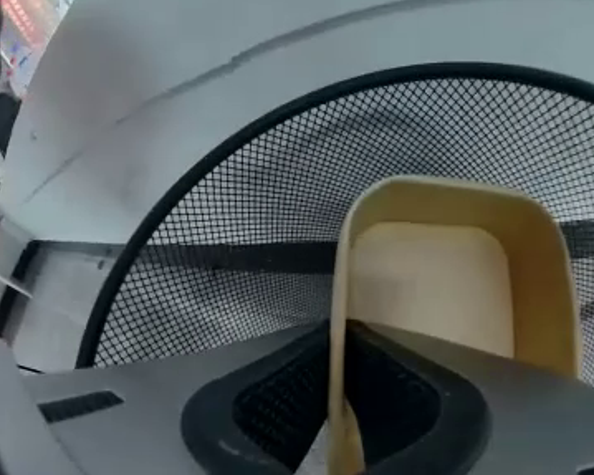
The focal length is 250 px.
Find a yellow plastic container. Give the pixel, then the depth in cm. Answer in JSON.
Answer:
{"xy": [454, 280], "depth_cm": 13.3}

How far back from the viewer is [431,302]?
0.132 metres

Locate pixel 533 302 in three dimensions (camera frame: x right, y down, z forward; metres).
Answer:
(0.146, 0.048, 0.116)

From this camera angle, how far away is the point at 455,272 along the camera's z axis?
13.3cm

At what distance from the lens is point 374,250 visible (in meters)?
0.137

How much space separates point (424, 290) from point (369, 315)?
0.116 ft

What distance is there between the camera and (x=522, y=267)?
12.2 cm

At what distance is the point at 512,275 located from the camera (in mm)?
128

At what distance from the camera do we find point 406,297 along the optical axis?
133 mm

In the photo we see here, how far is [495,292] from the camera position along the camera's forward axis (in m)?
0.129

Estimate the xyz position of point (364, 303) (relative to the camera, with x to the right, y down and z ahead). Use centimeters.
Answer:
(3.6, 3.7, 13.4)

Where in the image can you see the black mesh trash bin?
(222, 187)

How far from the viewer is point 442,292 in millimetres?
132
